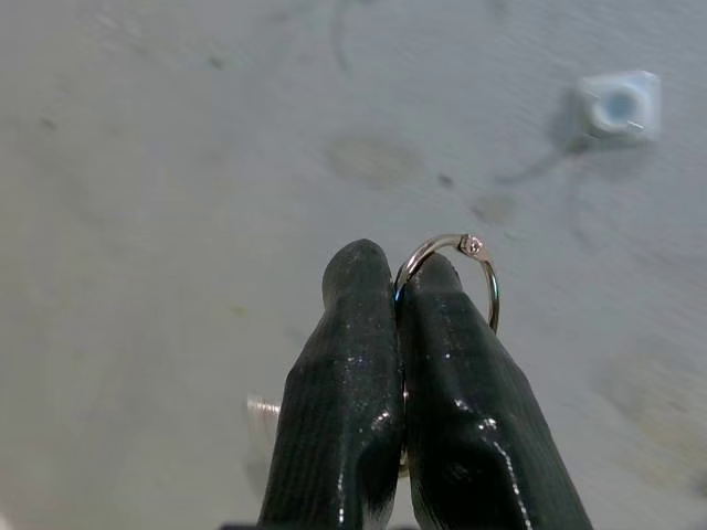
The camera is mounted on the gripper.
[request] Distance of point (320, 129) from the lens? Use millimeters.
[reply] 370 mm.
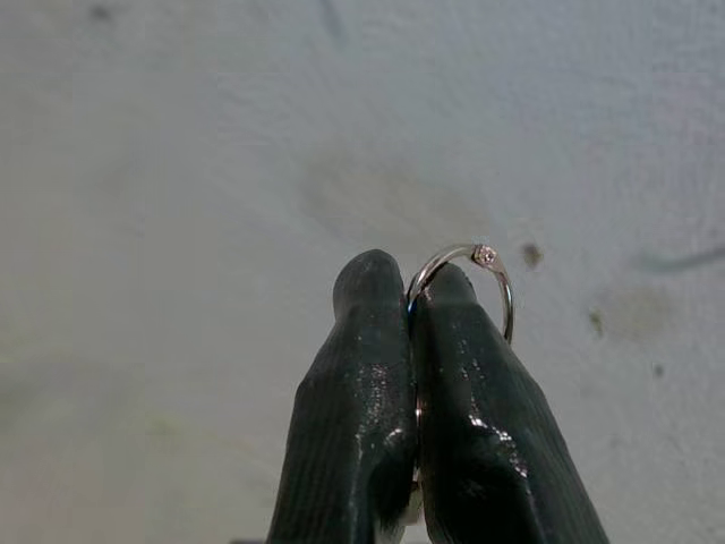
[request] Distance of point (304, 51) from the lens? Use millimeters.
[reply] 197 mm.
